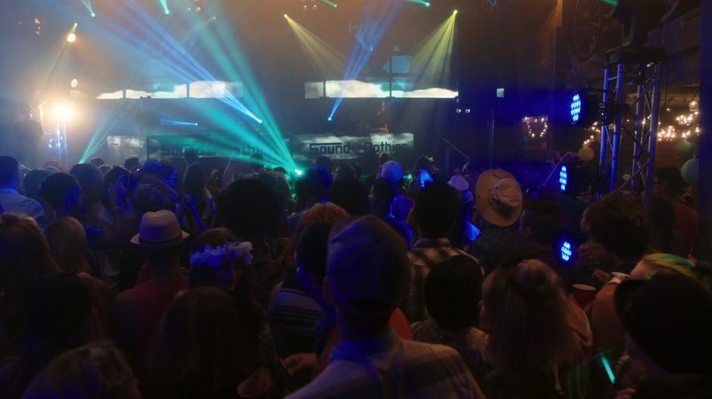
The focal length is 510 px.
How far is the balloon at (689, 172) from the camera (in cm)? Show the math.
Edges: (693, 155), (693, 186)
Actual size ~ 31.4 cm
Size in the image = 186 - 155 = 31 px
Depth = focal length * actual size / size in the image = 510 * 31.4 / 31 = 516.6 cm
